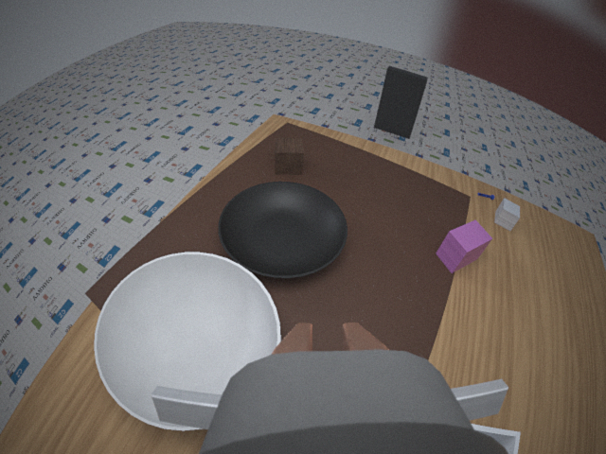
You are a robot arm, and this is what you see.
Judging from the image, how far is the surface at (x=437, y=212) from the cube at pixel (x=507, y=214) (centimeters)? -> 13.8 cm
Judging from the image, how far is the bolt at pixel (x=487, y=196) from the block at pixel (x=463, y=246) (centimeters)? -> 23.7 cm
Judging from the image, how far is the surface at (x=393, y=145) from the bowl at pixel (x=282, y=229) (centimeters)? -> 174.6 cm
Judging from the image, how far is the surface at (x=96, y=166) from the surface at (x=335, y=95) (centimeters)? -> 192.7 cm
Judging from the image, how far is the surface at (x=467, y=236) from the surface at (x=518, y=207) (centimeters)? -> 19.7 cm
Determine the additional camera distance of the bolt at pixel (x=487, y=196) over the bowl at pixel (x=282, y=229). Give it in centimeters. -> 10.1 cm
